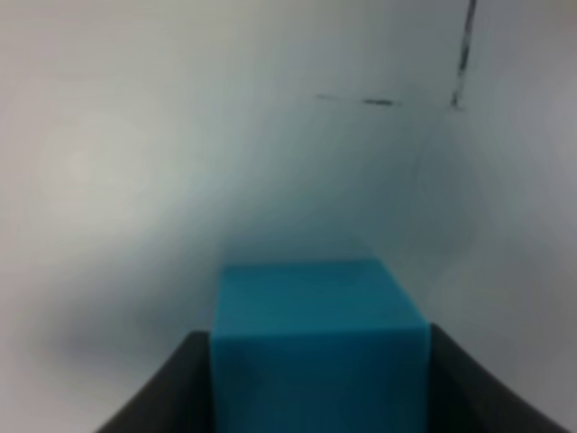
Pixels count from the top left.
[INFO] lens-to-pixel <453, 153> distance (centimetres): 12.7
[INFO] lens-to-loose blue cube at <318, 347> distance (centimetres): 9.8
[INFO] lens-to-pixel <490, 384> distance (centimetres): 9.7
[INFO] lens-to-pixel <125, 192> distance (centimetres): 12.0
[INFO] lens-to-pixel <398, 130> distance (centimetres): 12.5
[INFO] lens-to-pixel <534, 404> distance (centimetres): 8.5
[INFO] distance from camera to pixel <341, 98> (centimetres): 12.2
